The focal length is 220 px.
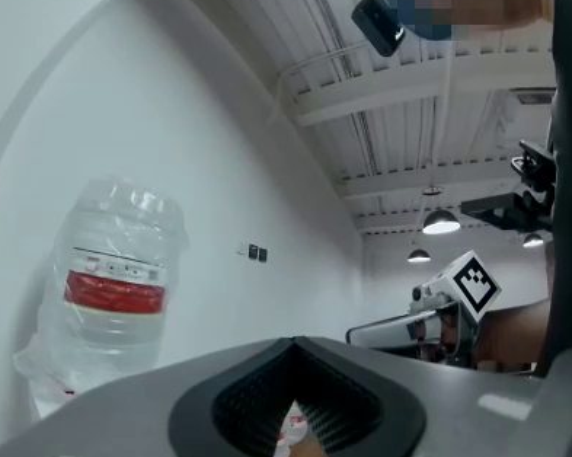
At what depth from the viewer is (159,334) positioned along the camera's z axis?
39.9cm

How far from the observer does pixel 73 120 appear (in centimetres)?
49.9

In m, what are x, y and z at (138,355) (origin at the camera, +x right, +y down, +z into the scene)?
(-0.287, 0.259, 0.341)

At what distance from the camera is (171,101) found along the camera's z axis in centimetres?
89.3

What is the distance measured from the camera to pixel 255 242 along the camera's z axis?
1383 millimetres

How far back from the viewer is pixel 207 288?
1.013 meters

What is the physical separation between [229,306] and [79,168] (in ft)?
3.124

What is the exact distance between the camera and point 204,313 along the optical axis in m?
0.976

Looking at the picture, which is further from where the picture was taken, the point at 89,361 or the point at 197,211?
the point at 197,211

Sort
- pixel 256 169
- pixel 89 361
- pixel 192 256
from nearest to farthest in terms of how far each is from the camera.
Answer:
pixel 89 361
pixel 192 256
pixel 256 169

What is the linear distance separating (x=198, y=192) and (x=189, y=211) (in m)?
0.117

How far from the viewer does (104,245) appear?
0.308 metres

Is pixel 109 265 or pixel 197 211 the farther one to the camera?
pixel 197 211

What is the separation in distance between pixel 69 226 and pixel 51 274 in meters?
0.099

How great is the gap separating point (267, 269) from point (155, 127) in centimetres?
107.5

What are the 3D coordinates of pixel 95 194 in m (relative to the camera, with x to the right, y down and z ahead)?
(-0.364, -0.069, 0.327)

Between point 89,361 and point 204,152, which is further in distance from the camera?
point 204,152

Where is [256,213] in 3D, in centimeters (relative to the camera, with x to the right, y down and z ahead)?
(-18.9, -10.1, 142.3)

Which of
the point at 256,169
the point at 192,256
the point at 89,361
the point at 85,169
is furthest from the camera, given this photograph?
the point at 256,169

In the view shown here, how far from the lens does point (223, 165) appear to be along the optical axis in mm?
1201

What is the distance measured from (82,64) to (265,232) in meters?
1.327

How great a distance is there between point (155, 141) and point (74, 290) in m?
0.767

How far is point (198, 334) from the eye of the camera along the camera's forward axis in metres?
0.926
